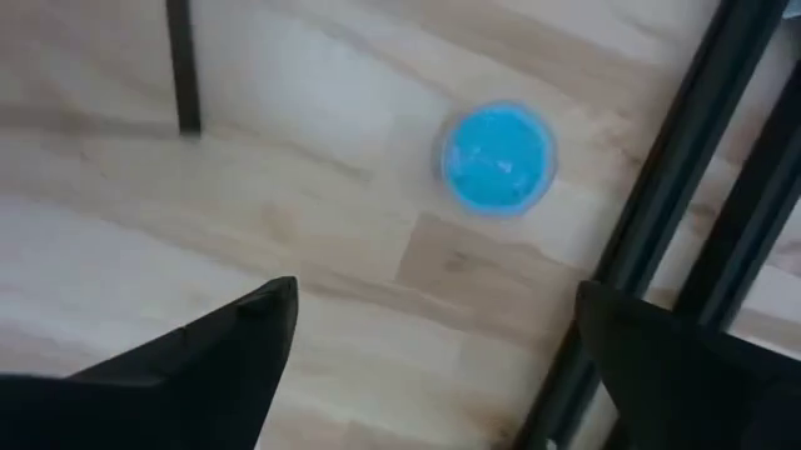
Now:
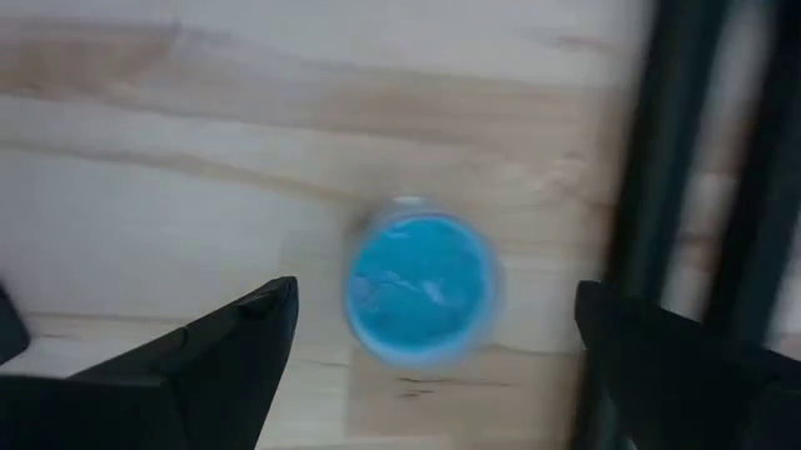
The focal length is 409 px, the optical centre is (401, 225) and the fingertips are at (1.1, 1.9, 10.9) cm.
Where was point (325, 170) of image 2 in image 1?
[448, 75]
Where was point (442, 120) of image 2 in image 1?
[541, 60]
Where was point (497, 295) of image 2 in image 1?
[545, 196]
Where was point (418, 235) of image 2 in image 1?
[505, 125]
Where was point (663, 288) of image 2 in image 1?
[662, 242]
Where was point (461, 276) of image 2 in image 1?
[527, 164]
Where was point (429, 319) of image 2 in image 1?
[497, 190]
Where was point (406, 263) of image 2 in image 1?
[491, 143]
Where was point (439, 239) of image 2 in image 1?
[519, 133]
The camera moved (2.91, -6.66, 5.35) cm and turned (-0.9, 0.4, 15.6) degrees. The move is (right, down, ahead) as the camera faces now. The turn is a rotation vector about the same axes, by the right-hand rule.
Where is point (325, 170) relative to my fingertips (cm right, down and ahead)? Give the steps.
Match in image 1: (448, 75)
Lens distortion: small
Without the rotation = (448, 75) rotated by (0.9, -0.4, -15.6) degrees = (402, 61)
Shift in y = 61 − 170 = -109 px
Pixels from centre = 61 − 225 = -164 px
Depth = (focal length × move down − pixels from centre × move ahead) ÷ shift = (409 × (-6.66) − (-164) × 5.35) ÷ (-109) = (-2723.94 − (-877.4)) ÷ (-109) = -1846.54 ÷ (-109) = 16.9 cm
Right of the camera = (x − centre x) × depth ÷ focal length = (325 − 401) × 16.9 ÷ 409 = -3.1 cm
Down from the camera = (y − centre y) × depth ÷ focal length = (170 − 225) × 16.9 ÷ 409 = -2.3 cm
Offset = (right, down, depth) − fingertips = (-3.1, -2.3, 16.9) − (1.1, 1.9, 10.9) = (-4.2, -4.2, 6.0) cm
Would closing now pinch that exact spot? no
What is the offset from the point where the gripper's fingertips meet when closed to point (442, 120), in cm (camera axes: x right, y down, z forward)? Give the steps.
Match in image 1: (541, 60)
Lens distortion: small
Without the rotation = (541, 60) rotated by (0.9, -0.4, -15.6) degrees = (488, 21)
Shift in y = 21 − 120 = -99 px
Pixels from centre = 21 − 225 = -204 px
Depth = (focal length × move down − pixels from centre × move ahead) ÷ shift = (409 × (-6.66) − (-204) × 5.35) ÷ (-99) = (-2723.94 − (-1091.4)) ÷ (-99) = -1632.54 ÷ (-99) = 16.5 cm
Right of the camera = (x − centre x) × depth ÷ focal length = (442 − 401) × 16.5 ÷ 409 = 1.7 cm
Down from the camera = (y − centre y) × depth ÷ focal length = (120 − 225) × 16.5 ÷ 409 = -4.2 cm
Offset = (right, down, depth) − fingertips = (1.7, -4.2, 16.5) − (1.1, 1.9, 10.9) = (0.6, -6.1, 5.6) cm
Would closing now pinch that exact spot? no
